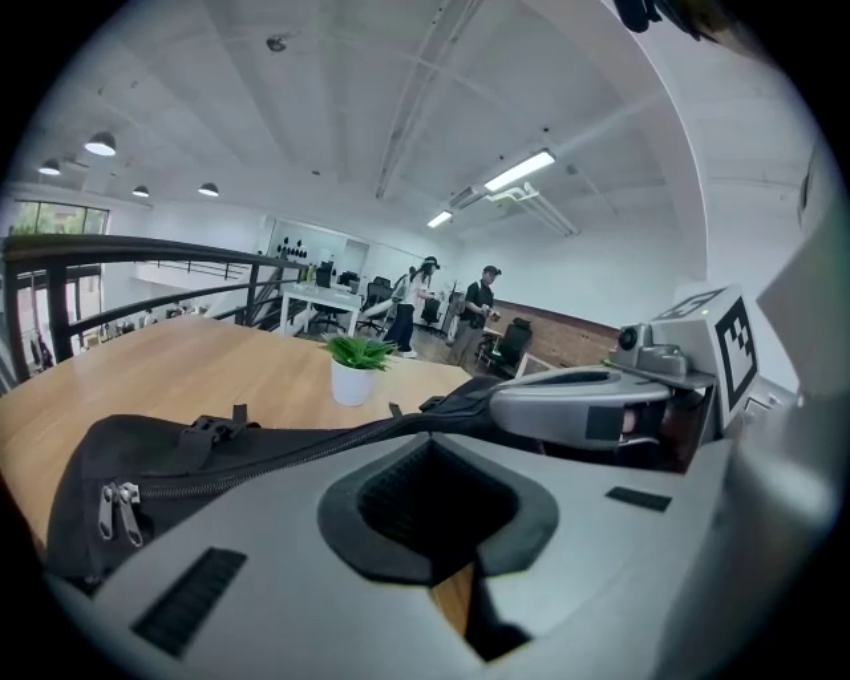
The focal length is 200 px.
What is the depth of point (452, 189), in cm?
358.7
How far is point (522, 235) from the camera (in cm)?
360.7
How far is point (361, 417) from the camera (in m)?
0.38
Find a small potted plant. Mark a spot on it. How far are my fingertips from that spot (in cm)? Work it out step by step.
Where the fingertips would meet: pixel (439, 428), depth ≈ 11.0 cm
Small potted plant: pixel (355, 357), depth ≈ 38.6 cm
Forward = object depth − fingertip depth = 38.6 − 11.0 = 27.6 cm
Right of the fingertips ≈ -14.8 cm
Down from the fingertips ≈ -1.1 cm
Straight-line distance = √(forward² + right² + down²) = √(27.6² + (-14.8)² + (-1.1)²) = 31.3 cm
